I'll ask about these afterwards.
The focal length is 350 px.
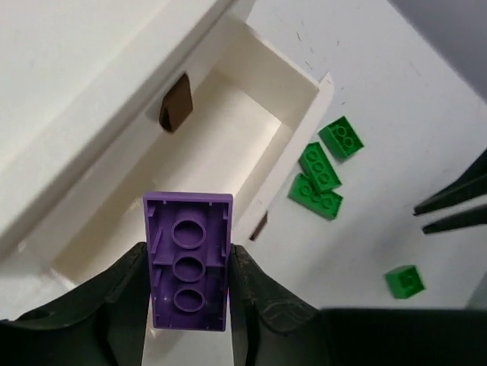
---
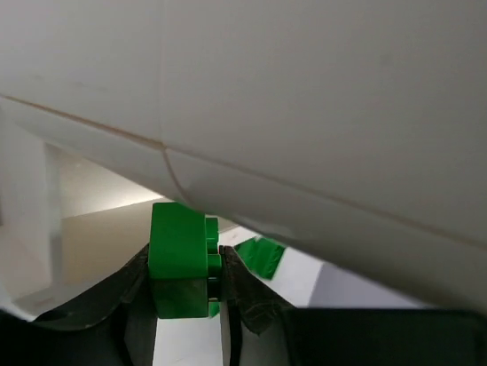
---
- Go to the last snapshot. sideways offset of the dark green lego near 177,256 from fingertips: 0.003 m to the left
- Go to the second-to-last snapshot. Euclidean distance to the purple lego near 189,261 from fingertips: 0.009 m
